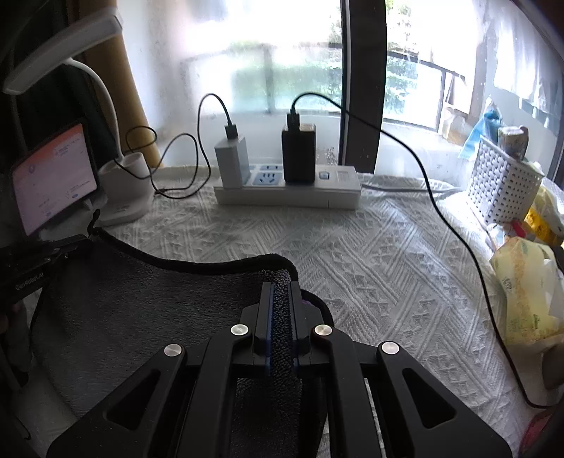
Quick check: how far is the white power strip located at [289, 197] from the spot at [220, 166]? Approximately 9.3 cm.
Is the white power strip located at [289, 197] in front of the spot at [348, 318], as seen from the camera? No.
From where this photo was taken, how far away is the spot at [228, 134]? Approximately 24.5 cm.
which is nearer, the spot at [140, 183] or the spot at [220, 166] The spot at [220, 166].
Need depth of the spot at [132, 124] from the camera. Approximately 29.8 cm.
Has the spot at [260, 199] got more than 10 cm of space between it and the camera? Yes.
